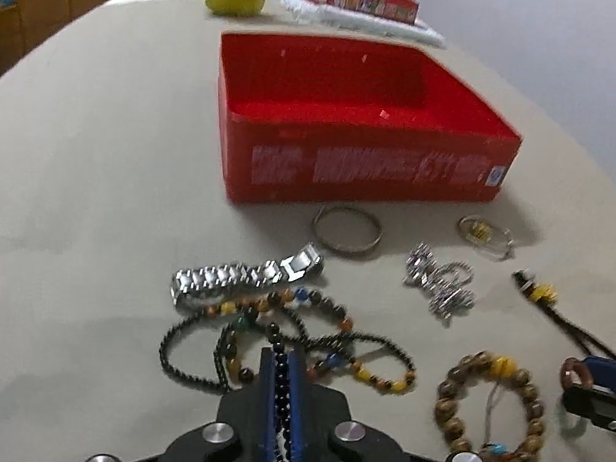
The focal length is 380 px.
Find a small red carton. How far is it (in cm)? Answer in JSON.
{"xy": [296, 120], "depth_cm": 22.6}
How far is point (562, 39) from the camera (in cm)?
87.2
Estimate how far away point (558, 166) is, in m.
0.39
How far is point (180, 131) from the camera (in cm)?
33.3
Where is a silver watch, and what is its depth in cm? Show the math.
Position in the image: (203, 282)
Endpoints: (170, 290), (323, 257)
Span in the image = √((323 − 170)² + (290 − 257)²) = 157 px
Actual span ≈ 9.2 cm
Distance = focal length × actual span / span in the image = 380 × 9.2 / 157 = 22.3 cm
